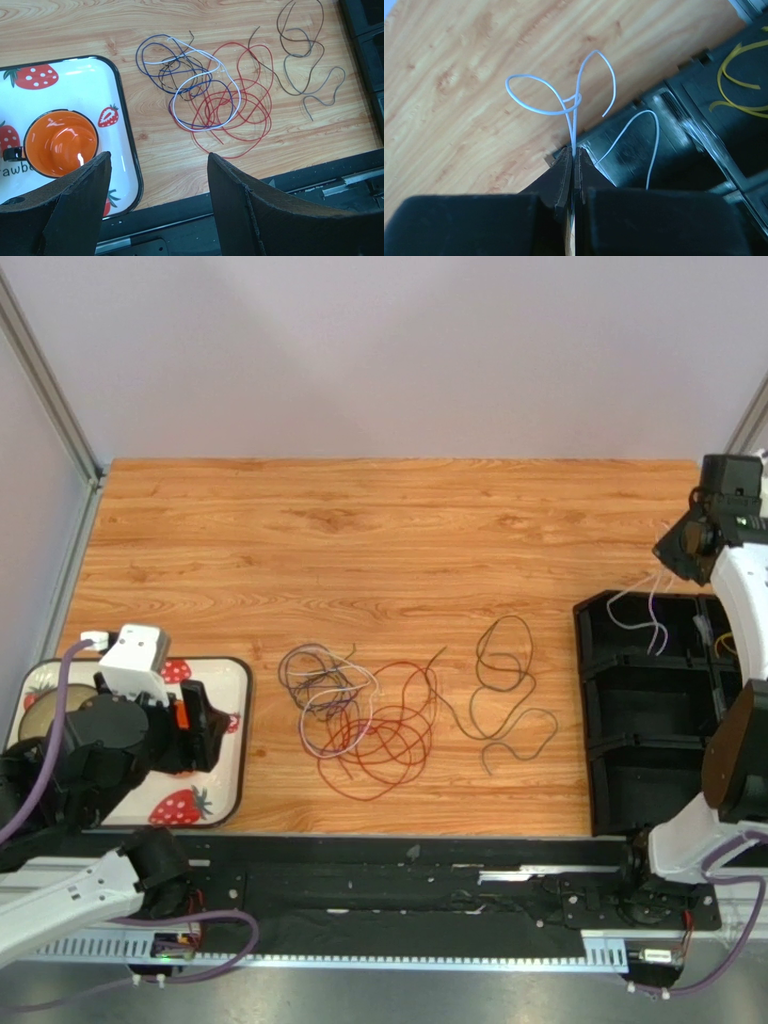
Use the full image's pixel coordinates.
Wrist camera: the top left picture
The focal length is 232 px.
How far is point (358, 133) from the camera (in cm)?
46.5
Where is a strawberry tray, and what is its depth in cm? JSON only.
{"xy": [84, 80], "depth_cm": 39.0}
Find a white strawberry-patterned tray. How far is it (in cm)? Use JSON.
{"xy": [128, 133], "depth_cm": 38.0}
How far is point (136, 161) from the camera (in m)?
0.37
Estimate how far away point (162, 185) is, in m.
0.38
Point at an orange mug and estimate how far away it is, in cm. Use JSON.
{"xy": [60, 143], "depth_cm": 35.3}
